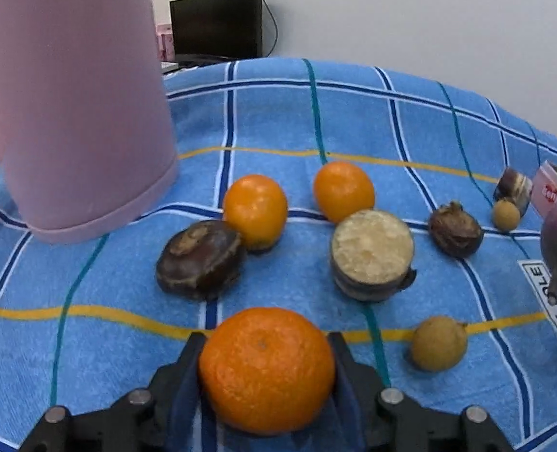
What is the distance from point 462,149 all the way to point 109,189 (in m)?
0.316

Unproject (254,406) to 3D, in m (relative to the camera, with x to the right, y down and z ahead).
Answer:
(-0.007, 0.053, 0.075)

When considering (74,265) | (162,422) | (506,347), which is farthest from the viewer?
(74,265)

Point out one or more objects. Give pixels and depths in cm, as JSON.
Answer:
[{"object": "orange", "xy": [267, 369], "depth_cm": 7.9}, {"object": "cloth", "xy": [32, 371], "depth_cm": 9.3}]

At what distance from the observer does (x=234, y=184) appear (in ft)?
0.518

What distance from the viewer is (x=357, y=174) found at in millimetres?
168

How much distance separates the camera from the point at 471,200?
0.718 feet

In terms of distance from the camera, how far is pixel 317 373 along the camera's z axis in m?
0.083

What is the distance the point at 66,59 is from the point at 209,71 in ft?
0.587

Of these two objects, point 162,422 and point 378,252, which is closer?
point 162,422

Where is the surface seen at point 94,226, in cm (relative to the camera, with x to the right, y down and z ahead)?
(-11.6, -0.3, 16.2)

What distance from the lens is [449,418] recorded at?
0.201ft

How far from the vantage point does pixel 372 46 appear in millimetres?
1177

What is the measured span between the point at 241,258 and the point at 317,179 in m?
0.069

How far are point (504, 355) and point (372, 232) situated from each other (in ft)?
0.343

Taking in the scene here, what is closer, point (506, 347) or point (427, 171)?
point (506, 347)

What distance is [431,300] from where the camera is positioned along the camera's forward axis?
0.463ft

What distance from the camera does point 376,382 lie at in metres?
0.078
